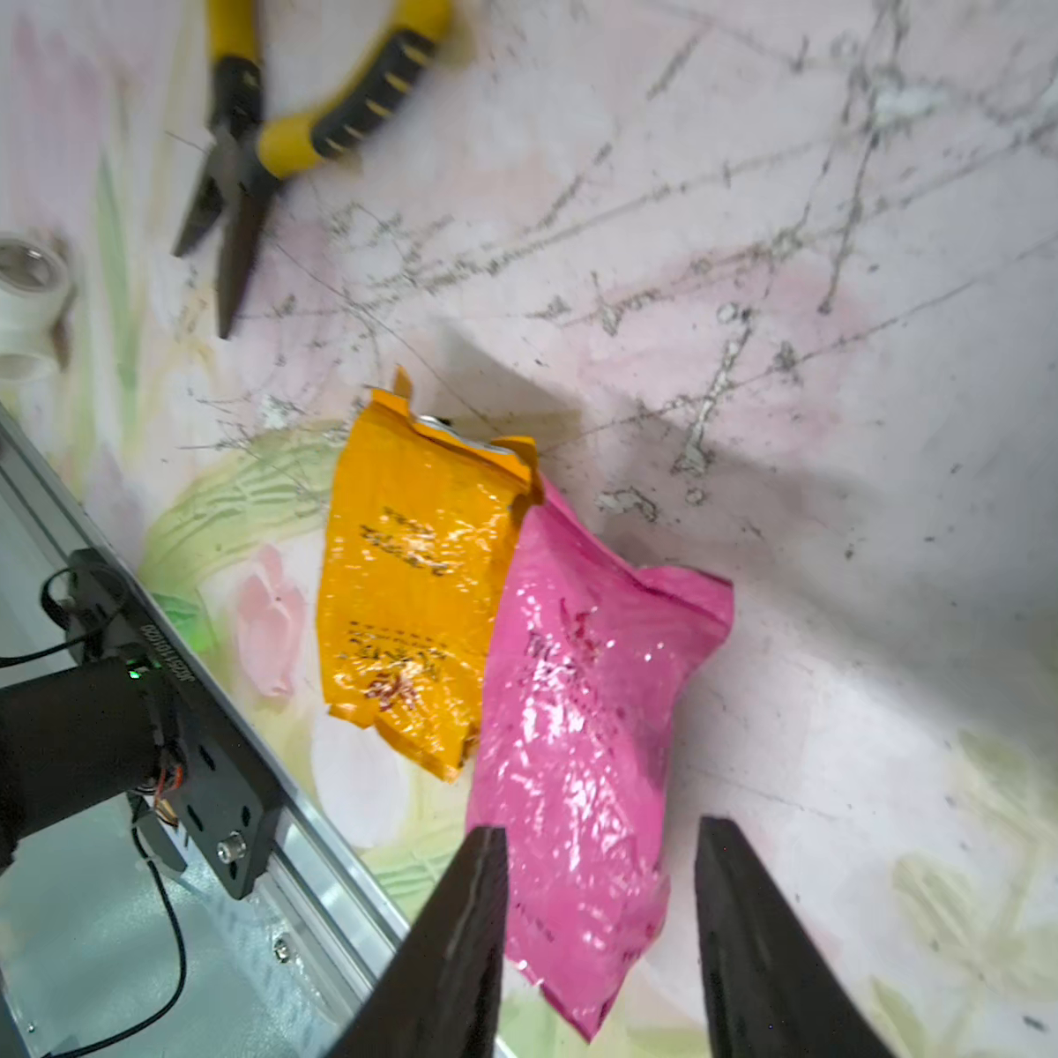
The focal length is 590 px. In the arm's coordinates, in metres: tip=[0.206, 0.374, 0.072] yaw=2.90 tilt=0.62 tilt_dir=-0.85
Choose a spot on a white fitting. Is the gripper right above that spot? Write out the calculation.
White fitting: at (10, 302)
Where the gripper would land: (658, 784)
Gap right in the picture ≈ -0.357 m
Gap up in the picture ≈ 0.121 m
Picture right, in the arm's axes = (cos(yaw), sin(yaw)) = (cos(2.90), sin(2.90)) = (-0.971, 0.239)
Picture up, in the arm's axes = (-sin(yaw), cos(yaw)) = (-0.239, -0.971)
Move = gap right × picture right + gap up × picture up = -0.357 × (-0.971, 0.239) + 0.121 × (-0.239, -0.971) = (0.318, -0.203) m
New position = tip + move = (0.206, 0.374) + (0.318, -0.203) = (0.524, 0.171) m
Length of the move = √(0.318² + (-0.203)²) = 0.377 m
Lined up (within 0.02 m)? 0.377 ≥ 0.02, so no
